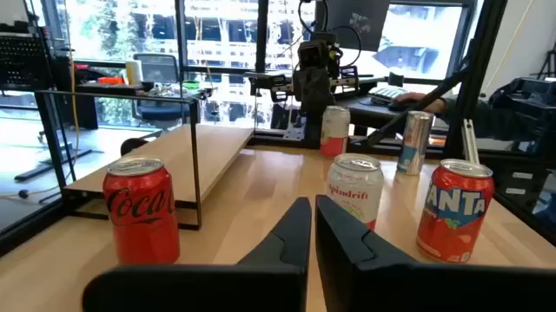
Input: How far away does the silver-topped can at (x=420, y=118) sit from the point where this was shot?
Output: approximately 59 cm
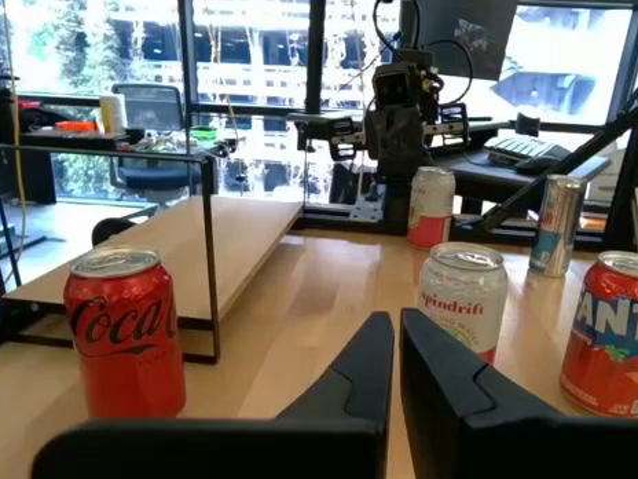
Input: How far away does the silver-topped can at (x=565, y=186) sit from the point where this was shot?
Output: approximately 59 cm
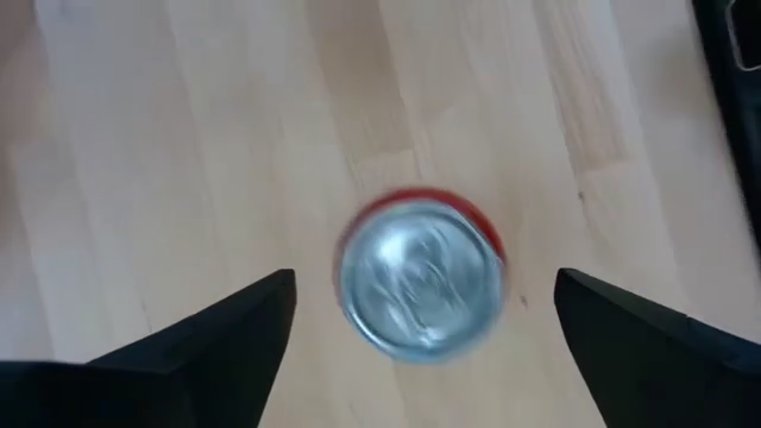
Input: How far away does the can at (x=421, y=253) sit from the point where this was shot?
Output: approximately 24 cm
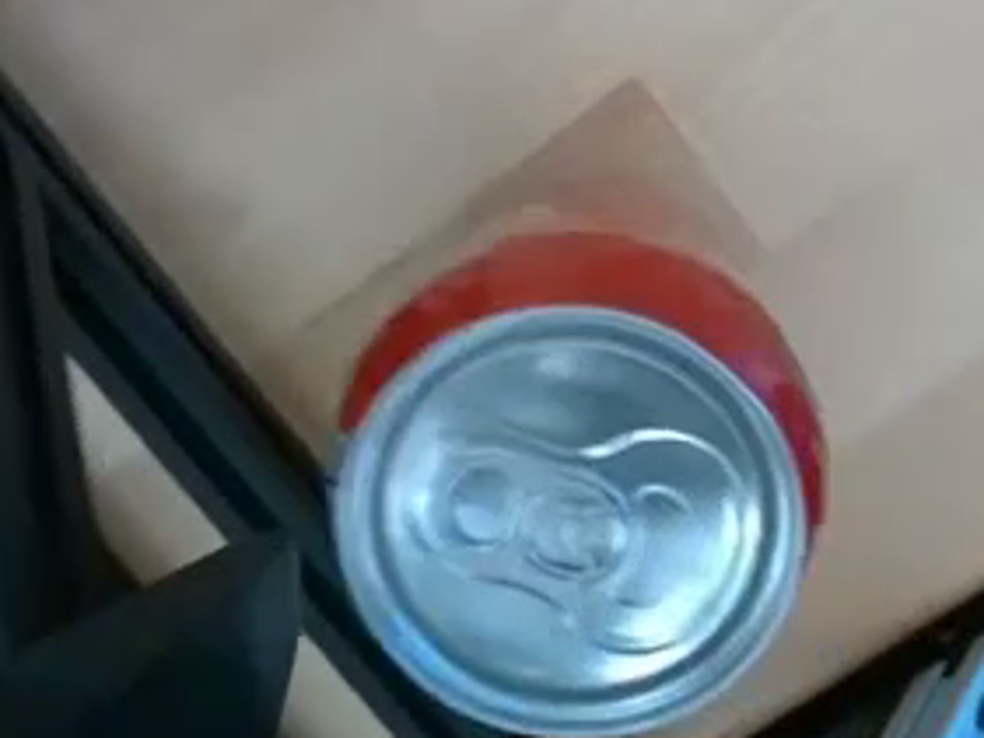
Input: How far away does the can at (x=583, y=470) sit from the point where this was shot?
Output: approximately 13 cm
